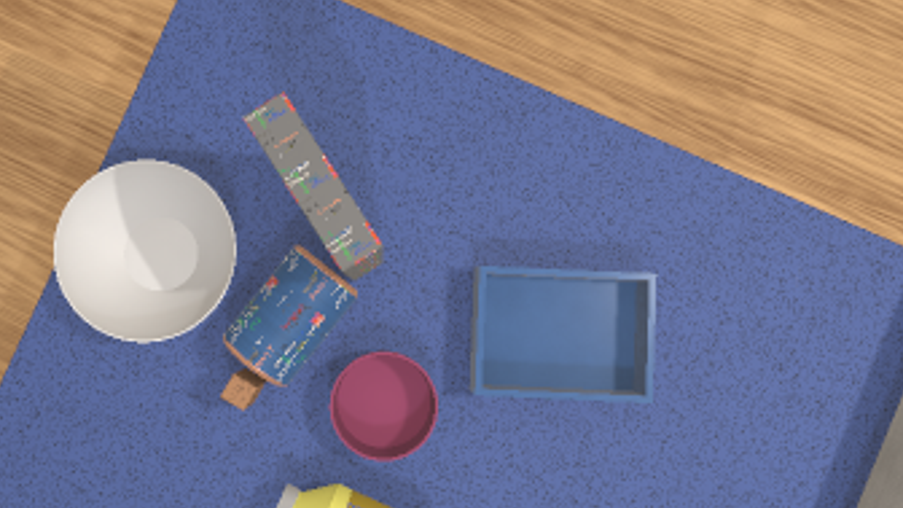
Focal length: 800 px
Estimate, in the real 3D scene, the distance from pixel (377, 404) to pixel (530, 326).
Roughly 16.3 centimeters.
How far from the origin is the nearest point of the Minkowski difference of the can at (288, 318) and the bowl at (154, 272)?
Roughly 2.1 centimeters.
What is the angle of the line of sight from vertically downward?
Roughly 6°.
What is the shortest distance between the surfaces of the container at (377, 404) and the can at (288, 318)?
Roughly 3.1 centimeters.
